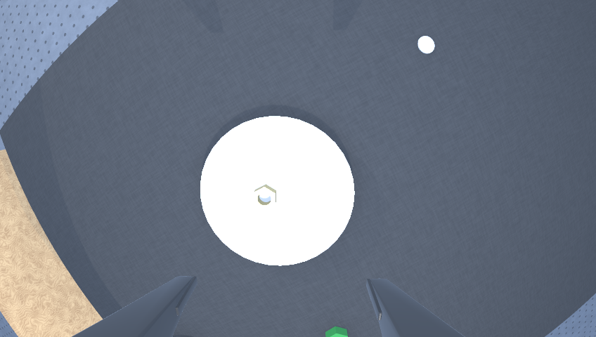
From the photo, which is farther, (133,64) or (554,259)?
(554,259)

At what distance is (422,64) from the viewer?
0.34 metres

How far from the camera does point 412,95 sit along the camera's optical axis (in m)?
0.35

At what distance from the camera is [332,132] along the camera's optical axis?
36.3cm

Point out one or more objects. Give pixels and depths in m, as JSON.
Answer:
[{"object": "plate", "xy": [296, 182], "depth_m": 0.371}, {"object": "nut", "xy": [263, 203], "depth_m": 0.368}, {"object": "coin", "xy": [426, 44], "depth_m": 0.337}]

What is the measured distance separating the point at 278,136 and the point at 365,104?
0.11 metres

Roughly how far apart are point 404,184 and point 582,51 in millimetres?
391

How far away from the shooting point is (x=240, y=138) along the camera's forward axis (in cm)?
35.0

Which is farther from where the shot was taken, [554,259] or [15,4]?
[15,4]

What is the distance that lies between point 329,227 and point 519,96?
320 mm

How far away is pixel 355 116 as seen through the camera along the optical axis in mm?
358

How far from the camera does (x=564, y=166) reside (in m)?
0.36

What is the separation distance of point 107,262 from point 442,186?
504 millimetres

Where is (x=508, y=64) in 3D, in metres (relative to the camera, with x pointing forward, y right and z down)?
(0.337, 0.287, -0.142)

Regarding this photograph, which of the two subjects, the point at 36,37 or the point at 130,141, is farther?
the point at 36,37

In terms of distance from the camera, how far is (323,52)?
1.133ft

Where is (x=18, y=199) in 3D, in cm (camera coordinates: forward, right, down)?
(45.5, -58.2, 6.5)

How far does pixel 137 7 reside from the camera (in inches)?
13.27
